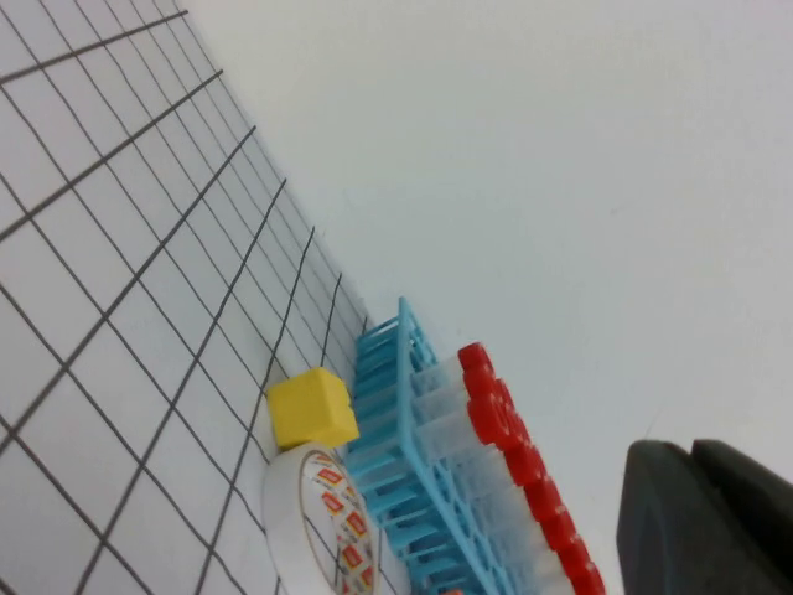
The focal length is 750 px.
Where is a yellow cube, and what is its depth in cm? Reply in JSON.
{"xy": [310, 403], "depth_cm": 41.0}
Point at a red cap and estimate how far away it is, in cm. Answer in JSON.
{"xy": [472, 356], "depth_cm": 52.5}
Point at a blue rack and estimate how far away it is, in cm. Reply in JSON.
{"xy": [414, 501], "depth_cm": 49.5}
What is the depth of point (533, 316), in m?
0.716
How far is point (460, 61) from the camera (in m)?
0.611
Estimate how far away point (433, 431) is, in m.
0.477
